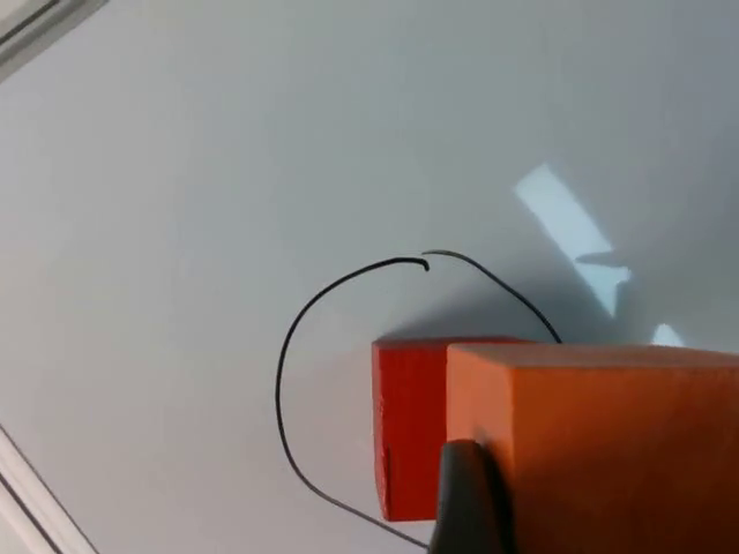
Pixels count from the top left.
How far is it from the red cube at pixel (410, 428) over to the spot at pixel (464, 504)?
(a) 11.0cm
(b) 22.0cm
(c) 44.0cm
a
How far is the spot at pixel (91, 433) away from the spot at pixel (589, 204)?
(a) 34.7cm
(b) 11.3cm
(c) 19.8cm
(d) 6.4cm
c
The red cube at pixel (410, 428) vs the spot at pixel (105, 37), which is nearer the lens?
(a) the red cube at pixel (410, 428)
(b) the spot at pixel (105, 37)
a
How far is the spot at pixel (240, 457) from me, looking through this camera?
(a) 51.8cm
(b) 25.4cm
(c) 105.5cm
b
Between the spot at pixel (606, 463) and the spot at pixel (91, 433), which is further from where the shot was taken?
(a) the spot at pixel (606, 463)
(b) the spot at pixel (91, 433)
b
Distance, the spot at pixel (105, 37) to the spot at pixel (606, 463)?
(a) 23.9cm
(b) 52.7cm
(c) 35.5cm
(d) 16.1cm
a
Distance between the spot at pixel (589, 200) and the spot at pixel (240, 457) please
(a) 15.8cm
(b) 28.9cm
a
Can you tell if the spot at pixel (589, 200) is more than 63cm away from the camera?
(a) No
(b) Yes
a
